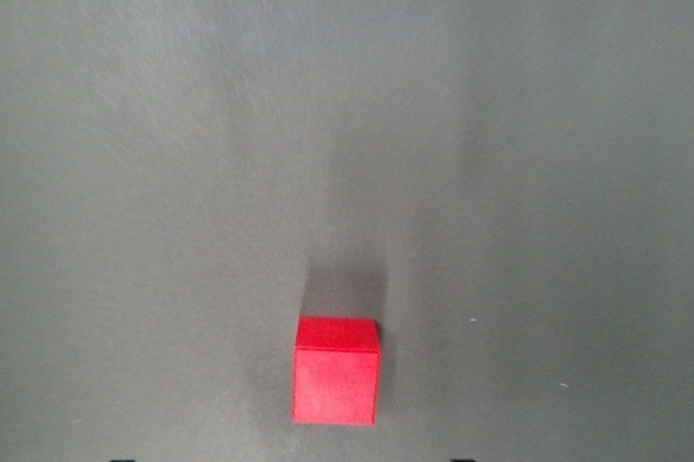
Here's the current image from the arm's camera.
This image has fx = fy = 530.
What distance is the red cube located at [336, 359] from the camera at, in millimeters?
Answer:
215 millimeters
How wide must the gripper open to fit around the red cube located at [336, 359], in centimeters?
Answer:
3.4 centimeters
